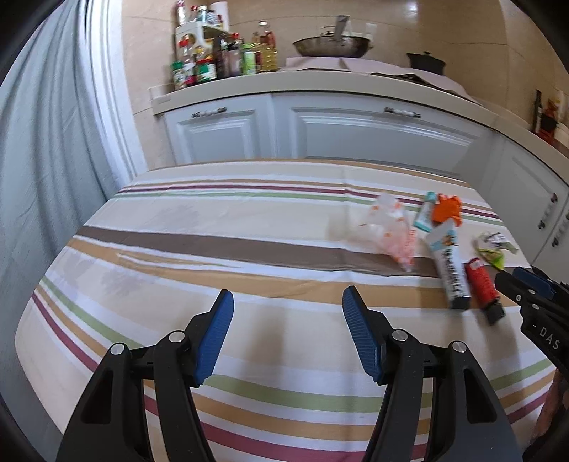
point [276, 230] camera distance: 24.2 cm
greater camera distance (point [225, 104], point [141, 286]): point [225, 104]
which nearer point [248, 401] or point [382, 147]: point [248, 401]
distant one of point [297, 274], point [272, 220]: point [272, 220]
